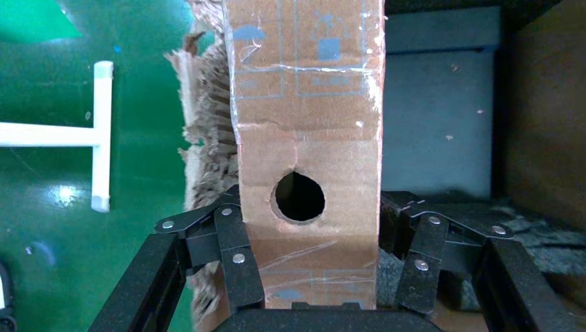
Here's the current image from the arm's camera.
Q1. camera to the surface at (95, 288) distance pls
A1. 425 mm

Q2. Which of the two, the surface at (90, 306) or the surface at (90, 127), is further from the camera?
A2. the surface at (90, 306)

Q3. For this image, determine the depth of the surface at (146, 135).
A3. 362 mm

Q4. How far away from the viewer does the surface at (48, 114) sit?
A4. 381 mm

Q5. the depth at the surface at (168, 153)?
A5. 361 mm

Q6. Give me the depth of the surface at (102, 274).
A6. 417 mm

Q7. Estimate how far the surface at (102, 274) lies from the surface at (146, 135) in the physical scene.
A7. 216 mm

